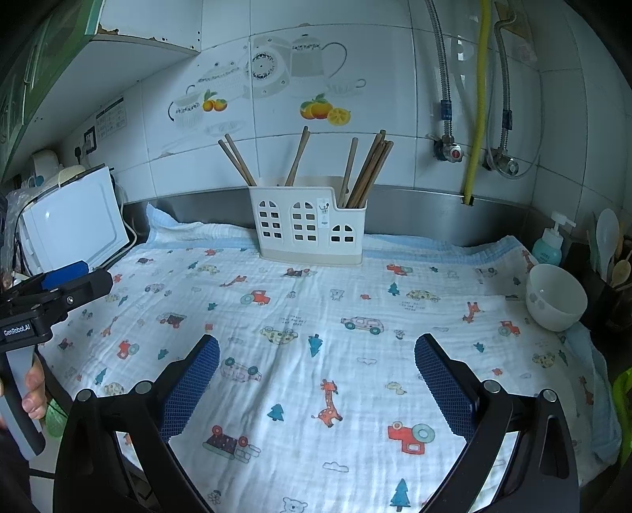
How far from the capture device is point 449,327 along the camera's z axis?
28.4 centimetres

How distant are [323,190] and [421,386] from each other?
292 mm

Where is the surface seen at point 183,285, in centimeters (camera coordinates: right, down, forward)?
(-23.4, 3.0, 38.9)

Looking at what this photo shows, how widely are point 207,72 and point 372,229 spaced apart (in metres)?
0.522

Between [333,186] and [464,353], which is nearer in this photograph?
[464,353]

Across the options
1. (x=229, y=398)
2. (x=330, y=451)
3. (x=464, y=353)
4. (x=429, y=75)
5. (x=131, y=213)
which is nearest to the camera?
(x=330, y=451)

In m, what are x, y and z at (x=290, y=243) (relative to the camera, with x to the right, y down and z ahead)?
(-0.042, -0.043, 0.419)

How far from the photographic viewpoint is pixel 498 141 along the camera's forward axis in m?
0.338

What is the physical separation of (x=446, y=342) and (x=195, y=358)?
28.5cm

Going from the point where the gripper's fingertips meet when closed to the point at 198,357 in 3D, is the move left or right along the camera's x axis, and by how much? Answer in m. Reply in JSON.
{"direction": "left", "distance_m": 0.046}

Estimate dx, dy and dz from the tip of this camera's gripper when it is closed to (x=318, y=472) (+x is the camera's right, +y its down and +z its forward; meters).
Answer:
(0.002, 0.138, 0.024)

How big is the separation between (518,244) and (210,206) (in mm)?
672

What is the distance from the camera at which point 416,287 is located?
0.361 metres

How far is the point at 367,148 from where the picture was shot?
43.3cm

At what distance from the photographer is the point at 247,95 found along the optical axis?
1.307ft

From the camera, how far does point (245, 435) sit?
184mm

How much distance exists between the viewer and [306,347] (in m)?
0.277

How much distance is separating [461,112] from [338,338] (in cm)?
48.3

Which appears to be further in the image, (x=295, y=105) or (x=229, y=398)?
(x=295, y=105)

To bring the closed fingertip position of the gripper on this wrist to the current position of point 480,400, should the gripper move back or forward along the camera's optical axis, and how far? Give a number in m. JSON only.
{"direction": "back", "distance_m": 0.074}

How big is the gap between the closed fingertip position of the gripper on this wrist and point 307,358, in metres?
0.149

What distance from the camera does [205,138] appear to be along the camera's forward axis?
1.508ft

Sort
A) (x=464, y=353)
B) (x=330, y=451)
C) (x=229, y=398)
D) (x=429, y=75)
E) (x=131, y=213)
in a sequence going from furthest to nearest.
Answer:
(x=131, y=213), (x=429, y=75), (x=464, y=353), (x=229, y=398), (x=330, y=451)

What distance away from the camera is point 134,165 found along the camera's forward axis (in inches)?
20.12

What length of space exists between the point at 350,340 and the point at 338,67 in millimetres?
478

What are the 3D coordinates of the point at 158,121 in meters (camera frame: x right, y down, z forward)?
(-0.397, -0.374, 0.437)

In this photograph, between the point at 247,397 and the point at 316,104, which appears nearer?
the point at 247,397
